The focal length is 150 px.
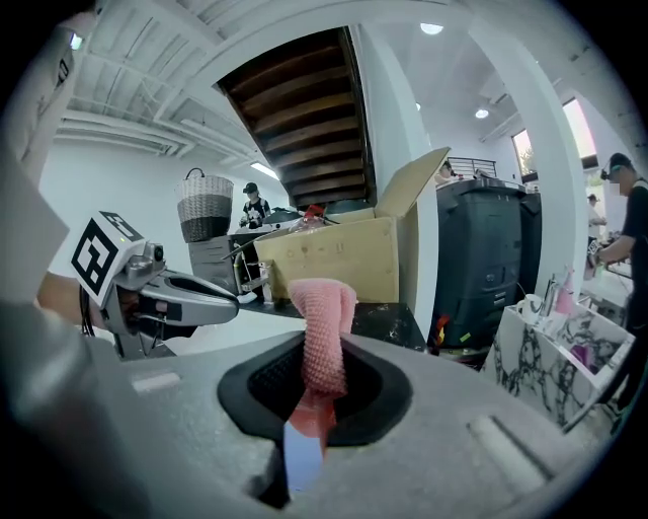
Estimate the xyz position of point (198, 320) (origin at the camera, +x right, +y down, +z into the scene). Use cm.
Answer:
(-12.6, 6.6, 12.7)

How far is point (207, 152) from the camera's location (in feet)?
6.665

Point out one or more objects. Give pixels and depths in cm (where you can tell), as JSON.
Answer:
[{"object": "plate", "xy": [301, 457]}, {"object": "cloth", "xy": [322, 334], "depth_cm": 8.0}]

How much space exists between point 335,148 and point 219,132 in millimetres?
1621

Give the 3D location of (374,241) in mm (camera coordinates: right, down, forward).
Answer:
(159, -45, 441)

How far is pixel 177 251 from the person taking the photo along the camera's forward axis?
183.0 centimetres

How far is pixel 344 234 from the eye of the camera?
1.499ft

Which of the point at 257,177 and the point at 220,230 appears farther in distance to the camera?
the point at 257,177

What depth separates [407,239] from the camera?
0.732 metres

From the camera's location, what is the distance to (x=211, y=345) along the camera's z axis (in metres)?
0.338

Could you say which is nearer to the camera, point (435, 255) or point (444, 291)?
point (435, 255)

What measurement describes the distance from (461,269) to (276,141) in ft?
7.165

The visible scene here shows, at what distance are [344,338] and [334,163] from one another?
7.345 feet

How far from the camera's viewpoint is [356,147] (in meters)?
1.593

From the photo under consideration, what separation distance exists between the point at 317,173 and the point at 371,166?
0.778 m

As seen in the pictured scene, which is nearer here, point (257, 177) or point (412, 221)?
point (412, 221)

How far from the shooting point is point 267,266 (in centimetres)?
55.8

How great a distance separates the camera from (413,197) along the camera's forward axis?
37.7 cm
